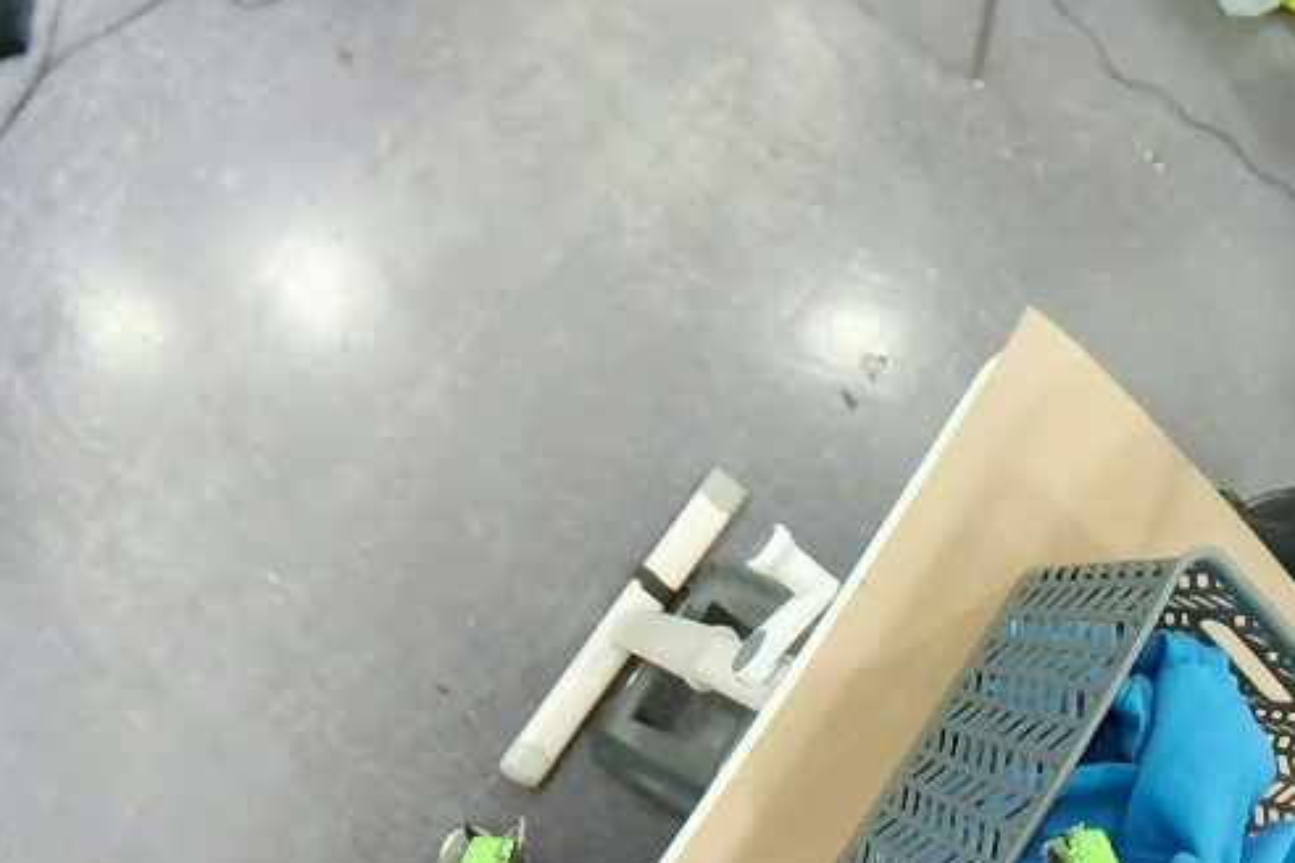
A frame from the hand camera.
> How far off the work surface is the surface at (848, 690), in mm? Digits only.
0
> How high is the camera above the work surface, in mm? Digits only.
426
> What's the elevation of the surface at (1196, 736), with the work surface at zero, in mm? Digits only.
143
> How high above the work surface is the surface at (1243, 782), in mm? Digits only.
156
